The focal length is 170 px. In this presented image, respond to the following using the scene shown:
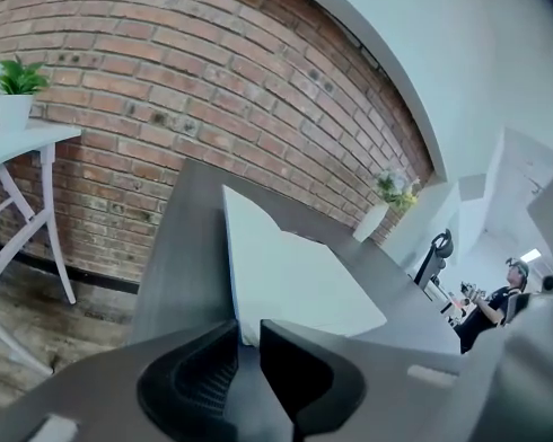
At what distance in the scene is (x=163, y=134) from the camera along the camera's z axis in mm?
420

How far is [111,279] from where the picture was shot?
54.6 cm

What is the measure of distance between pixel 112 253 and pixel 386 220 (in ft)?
5.062

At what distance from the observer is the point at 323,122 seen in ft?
1.973

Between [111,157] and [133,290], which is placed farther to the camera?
[133,290]

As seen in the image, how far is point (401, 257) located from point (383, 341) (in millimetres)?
1155

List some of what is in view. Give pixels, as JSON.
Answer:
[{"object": "notebook", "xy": [295, 276]}]

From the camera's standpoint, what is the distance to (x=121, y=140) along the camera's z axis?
0.367 metres

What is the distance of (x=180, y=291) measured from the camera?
0.404 feet

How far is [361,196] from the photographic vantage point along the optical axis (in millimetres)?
877

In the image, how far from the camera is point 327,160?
69.3 centimetres

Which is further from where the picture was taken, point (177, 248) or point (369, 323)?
point (369, 323)

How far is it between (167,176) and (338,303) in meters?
0.576

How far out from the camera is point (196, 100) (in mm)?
417

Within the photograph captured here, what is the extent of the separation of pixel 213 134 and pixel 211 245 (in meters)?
0.430

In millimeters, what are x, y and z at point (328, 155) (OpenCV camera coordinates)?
(214, -267, 680)

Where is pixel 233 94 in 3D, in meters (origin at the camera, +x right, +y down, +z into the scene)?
(-0.115, -0.386, 0.448)

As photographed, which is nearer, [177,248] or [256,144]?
[177,248]
